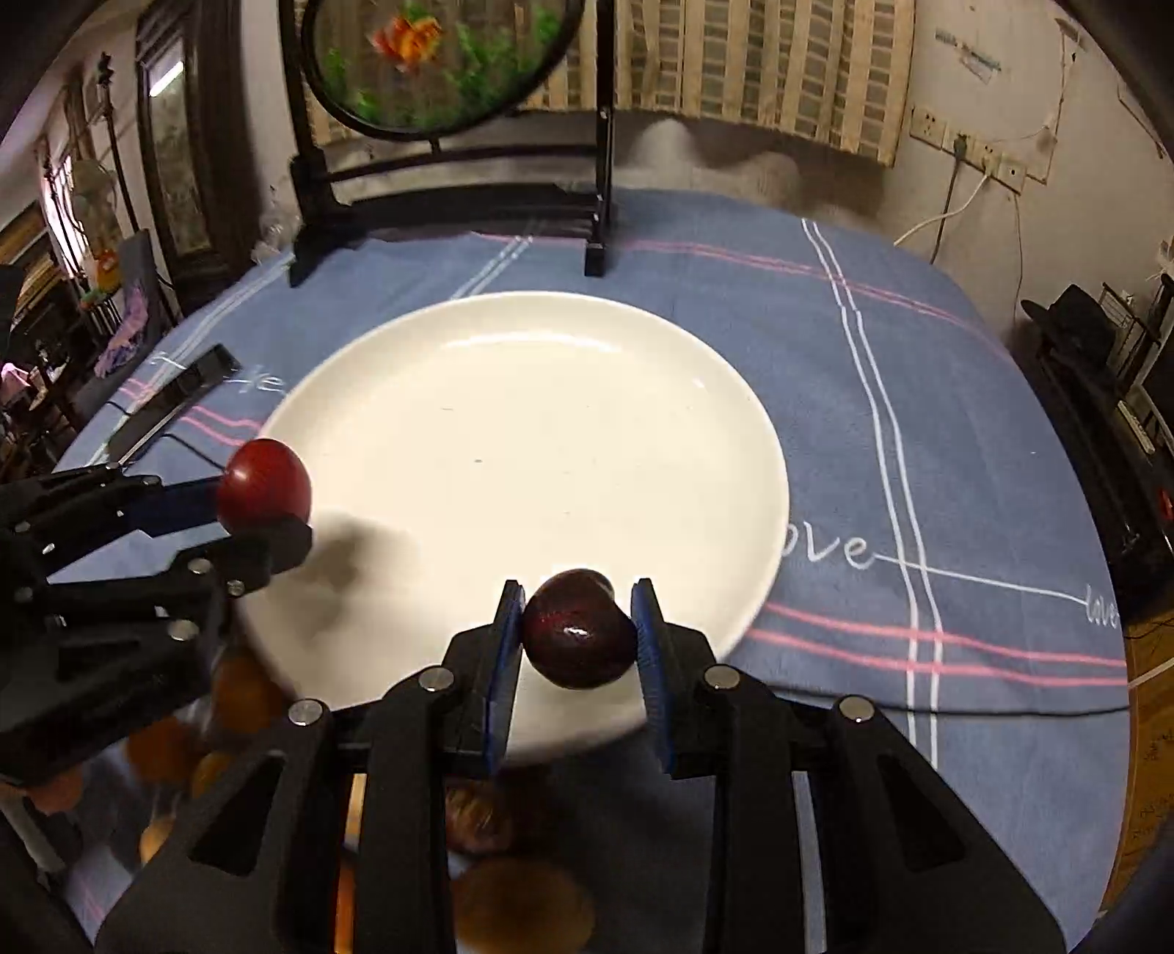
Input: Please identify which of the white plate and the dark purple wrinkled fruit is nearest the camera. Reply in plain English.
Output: The dark purple wrinkled fruit is nearer.
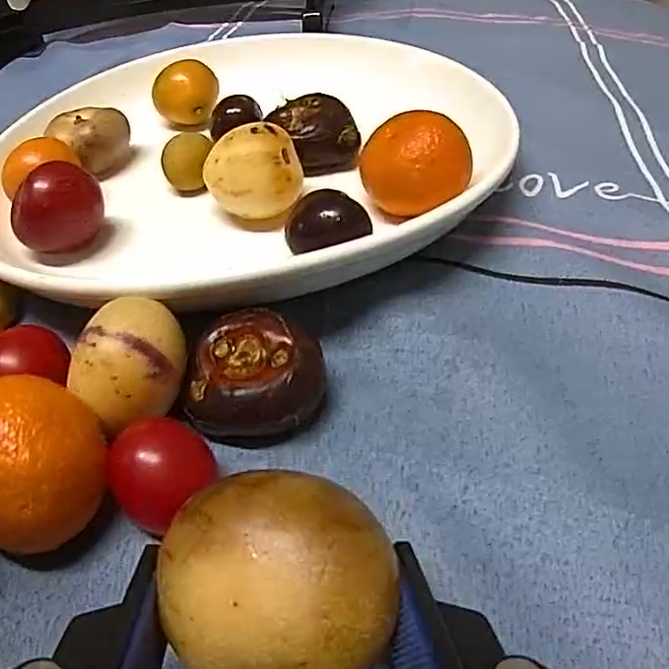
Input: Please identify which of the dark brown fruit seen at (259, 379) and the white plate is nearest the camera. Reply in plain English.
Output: The dark brown fruit is nearer.
